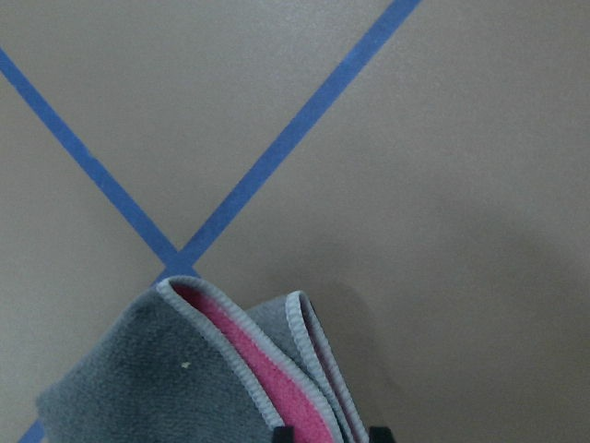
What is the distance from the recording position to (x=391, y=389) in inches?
6.70

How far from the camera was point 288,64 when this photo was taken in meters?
0.200

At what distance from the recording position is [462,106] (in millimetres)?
173

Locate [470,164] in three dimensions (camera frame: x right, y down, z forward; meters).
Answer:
(0.070, -0.022, 0.169)

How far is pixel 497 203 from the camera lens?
165 millimetres

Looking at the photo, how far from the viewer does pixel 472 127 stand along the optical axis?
0.560 feet

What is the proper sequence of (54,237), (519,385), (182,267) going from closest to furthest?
(519,385)
(182,267)
(54,237)

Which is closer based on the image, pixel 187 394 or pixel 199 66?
pixel 187 394

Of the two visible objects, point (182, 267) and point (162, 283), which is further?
point (182, 267)

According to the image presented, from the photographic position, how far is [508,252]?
162 millimetres

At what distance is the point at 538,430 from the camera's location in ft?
0.500

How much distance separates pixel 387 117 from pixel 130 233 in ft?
0.458

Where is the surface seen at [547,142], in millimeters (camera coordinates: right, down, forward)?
(96, -29, 161)

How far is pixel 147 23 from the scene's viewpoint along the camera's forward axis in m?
0.231

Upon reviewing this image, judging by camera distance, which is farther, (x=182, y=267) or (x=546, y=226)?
(x=182, y=267)

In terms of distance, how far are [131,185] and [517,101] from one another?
0.604 ft

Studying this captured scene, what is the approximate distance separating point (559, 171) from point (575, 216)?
18mm

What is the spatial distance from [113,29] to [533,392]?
26.7 centimetres

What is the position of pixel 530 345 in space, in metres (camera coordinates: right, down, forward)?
(0.087, 0.046, 0.156)

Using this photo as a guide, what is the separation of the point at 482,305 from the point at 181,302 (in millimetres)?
119

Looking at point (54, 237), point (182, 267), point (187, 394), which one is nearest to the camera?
point (187, 394)

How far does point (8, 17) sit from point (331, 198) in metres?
0.246

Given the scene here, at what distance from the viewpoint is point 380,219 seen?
17.9cm
